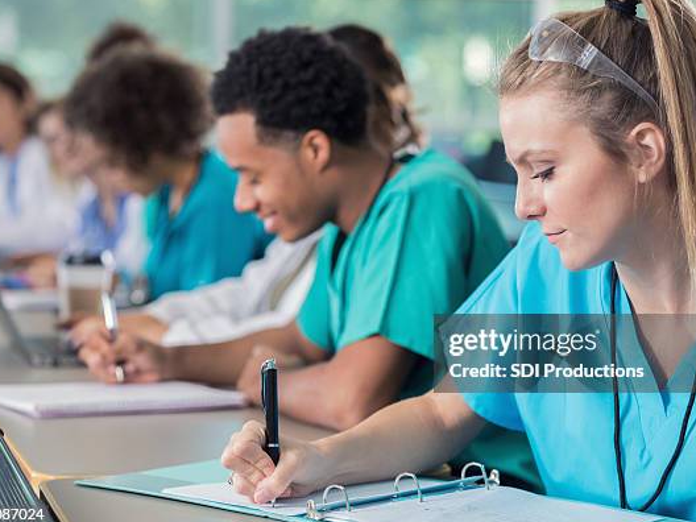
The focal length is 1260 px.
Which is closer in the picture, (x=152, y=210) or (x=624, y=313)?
(x=624, y=313)

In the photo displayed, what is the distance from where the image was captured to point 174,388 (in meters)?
2.02

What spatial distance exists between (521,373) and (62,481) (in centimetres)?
55

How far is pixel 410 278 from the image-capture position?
6.06 ft

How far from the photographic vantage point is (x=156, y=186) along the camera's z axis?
3.14 meters

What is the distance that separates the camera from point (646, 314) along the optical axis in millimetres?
1405

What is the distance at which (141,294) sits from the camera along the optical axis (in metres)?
3.13

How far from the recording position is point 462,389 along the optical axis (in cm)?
154

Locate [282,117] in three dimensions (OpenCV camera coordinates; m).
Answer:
(-0.10, -0.22, 1.96)

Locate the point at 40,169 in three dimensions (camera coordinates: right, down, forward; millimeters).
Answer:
(-1262, -376, 5190)

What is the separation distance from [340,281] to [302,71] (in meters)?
0.33

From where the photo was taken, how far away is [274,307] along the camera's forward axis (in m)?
2.64

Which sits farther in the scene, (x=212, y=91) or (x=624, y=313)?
(x=212, y=91)

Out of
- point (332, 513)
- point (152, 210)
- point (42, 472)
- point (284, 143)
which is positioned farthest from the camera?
point (152, 210)

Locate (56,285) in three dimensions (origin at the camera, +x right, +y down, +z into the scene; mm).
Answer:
(-822, 69, 3563)

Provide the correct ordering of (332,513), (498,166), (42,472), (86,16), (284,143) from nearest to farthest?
(332,513), (42,472), (284,143), (498,166), (86,16)

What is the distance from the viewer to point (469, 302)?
63.4 inches

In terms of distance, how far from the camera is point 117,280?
3268 millimetres

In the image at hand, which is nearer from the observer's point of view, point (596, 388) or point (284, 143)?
point (596, 388)

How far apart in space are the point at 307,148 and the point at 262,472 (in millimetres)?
765

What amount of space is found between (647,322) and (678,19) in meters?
0.34

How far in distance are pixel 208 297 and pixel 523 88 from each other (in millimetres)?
1543

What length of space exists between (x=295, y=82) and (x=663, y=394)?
2.82 feet
